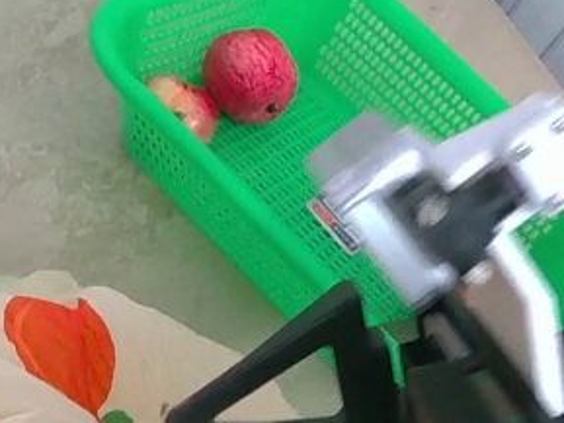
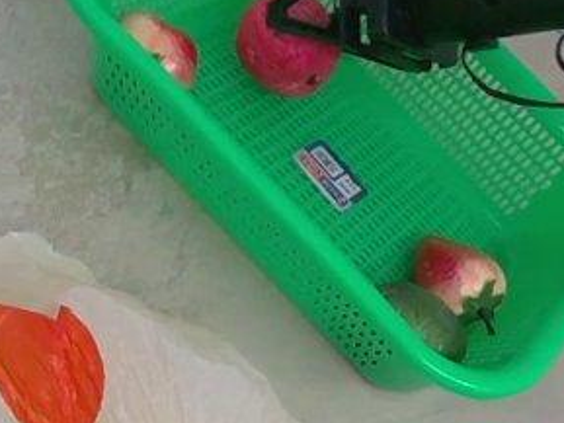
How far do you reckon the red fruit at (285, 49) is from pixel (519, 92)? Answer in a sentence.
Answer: The direct distance between the red fruit at (285, 49) and pixel (519, 92) works out to 17.6 centimeters.
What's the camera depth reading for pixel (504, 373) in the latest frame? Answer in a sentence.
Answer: The z-distance from the camera to pixel (504, 373) in the latest frame is 40.3 centimeters.
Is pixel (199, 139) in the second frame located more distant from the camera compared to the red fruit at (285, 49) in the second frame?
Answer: no
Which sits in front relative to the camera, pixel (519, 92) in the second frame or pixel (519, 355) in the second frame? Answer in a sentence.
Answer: Of pixel (519, 92) in the second frame and pixel (519, 355) in the second frame, the lower depth value goes to pixel (519, 355) in the second frame.
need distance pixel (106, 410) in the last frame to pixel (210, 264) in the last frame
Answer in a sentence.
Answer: The real-world distance between pixel (106, 410) in the last frame and pixel (210, 264) in the last frame is approximately 23.2 centimeters.
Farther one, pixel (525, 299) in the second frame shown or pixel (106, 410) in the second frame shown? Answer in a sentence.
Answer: Between pixel (525, 299) in the second frame shown and pixel (106, 410) in the second frame shown, the object deeper in the scene is pixel (525, 299) in the second frame shown.
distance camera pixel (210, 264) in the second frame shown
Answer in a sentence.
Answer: The distance from the camera to pixel (210, 264) in the second frame shown is 48.4 centimeters.
